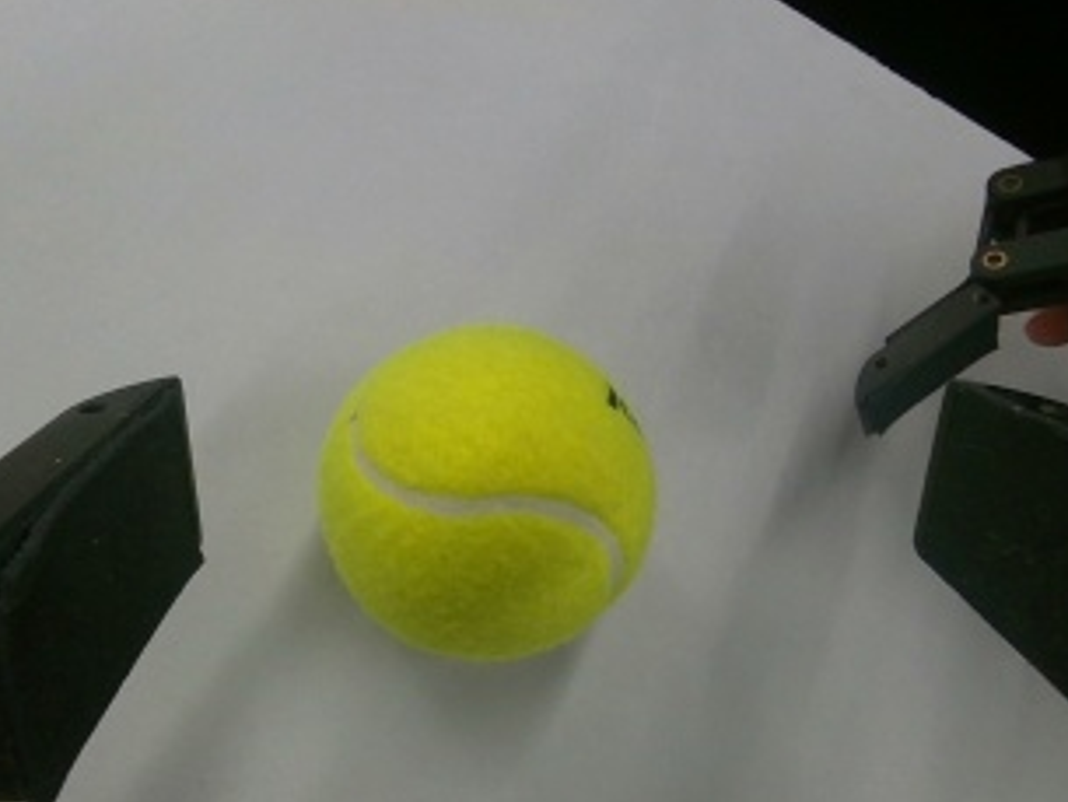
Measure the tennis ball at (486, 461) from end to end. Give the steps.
True size ≈ 6.1 cm
Edges: (486, 327), (486, 660)
Size in pixels = 660 - 327 = 333 px
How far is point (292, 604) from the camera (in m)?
0.167
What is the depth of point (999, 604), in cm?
8.5
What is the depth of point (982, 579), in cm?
8.7
